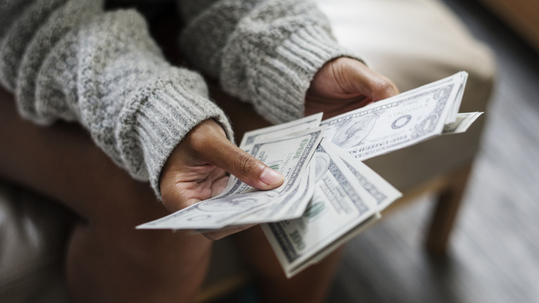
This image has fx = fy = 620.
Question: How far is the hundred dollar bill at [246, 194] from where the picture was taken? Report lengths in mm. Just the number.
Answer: 430

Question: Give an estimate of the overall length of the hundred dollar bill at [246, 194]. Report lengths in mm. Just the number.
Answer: 145

